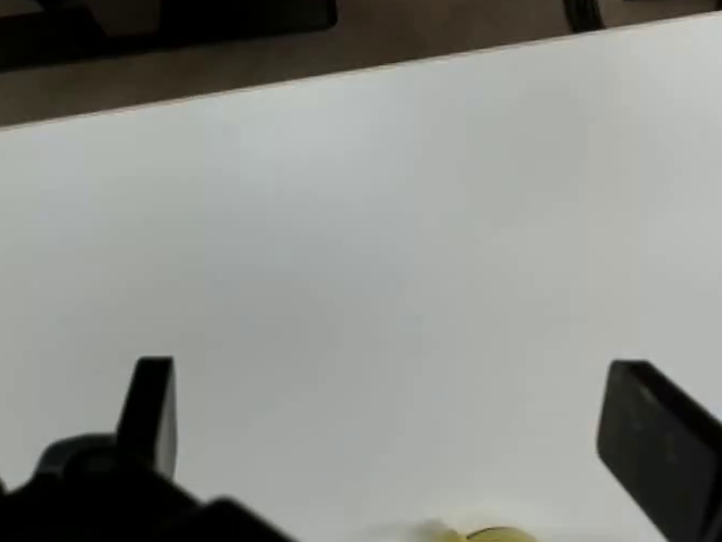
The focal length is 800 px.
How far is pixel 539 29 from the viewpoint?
1322 mm

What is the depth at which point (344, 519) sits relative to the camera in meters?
0.566

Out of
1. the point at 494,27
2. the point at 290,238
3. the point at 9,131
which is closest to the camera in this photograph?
the point at 9,131

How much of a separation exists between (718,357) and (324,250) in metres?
0.299

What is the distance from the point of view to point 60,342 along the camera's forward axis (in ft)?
1.640

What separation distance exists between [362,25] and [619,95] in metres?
0.761

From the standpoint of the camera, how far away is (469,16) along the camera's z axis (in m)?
1.295

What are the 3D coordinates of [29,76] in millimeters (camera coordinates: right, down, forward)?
(-494, -292, 1144)

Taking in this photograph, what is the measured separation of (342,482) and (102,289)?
0.215m

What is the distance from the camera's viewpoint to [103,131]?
0.487 metres

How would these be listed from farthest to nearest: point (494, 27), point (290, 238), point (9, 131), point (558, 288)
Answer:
1. point (494, 27)
2. point (558, 288)
3. point (290, 238)
4. point (9, 131)

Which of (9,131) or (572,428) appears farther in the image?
(572,428)

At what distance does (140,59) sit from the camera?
3.881ft

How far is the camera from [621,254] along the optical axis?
0.584m

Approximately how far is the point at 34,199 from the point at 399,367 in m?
0.269

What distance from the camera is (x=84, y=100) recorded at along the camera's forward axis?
3.830 ft

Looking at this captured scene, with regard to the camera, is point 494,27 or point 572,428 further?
point 494,27

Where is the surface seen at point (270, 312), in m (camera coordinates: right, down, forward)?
(-0.061, 0.028, 0.531)

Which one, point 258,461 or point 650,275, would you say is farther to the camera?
point 650,275

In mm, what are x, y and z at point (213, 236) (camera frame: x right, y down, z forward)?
(-97, -23, 514)

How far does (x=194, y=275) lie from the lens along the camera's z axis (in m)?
0.515

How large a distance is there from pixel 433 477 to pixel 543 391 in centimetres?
9.8

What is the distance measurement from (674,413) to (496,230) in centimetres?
42.2
